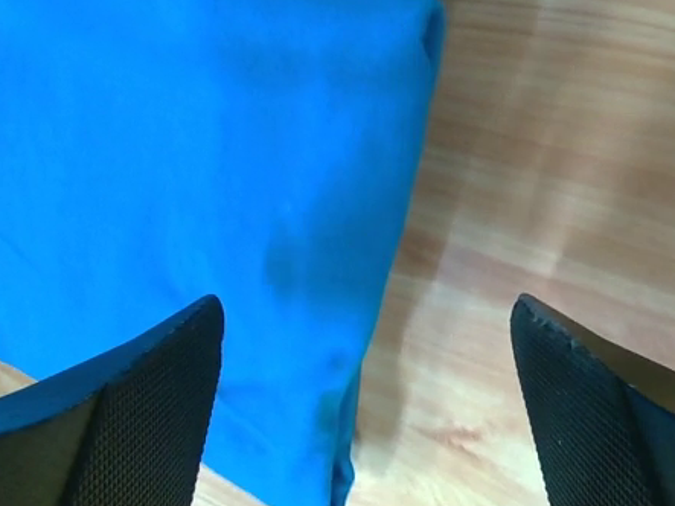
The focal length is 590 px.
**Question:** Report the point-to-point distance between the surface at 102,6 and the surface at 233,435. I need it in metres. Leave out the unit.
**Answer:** 0.131

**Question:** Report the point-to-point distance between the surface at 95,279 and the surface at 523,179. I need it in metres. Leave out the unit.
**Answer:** 0.138

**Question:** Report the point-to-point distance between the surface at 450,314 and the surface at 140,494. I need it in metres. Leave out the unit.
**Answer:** 0.106

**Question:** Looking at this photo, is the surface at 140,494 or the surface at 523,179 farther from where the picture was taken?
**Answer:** surface at 523,179

